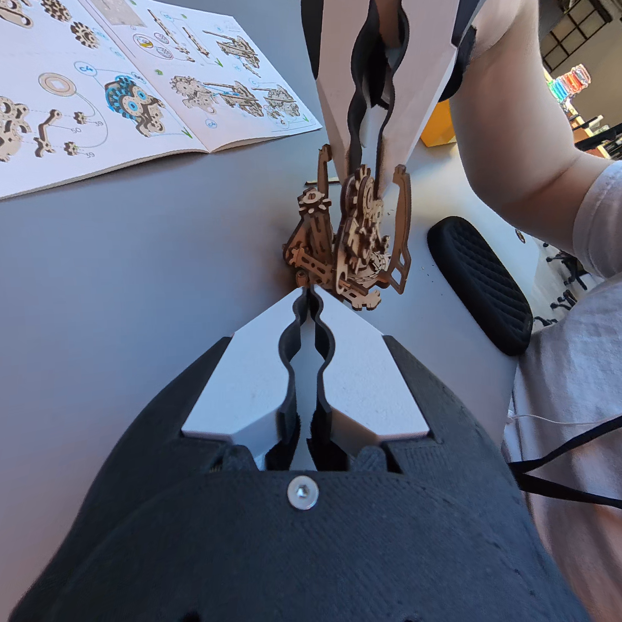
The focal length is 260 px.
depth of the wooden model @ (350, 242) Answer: 4.8 in
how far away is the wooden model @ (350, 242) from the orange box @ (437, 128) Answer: 16.8 in
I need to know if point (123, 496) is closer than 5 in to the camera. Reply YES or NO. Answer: YES
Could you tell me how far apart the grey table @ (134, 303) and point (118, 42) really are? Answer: 7.6 in
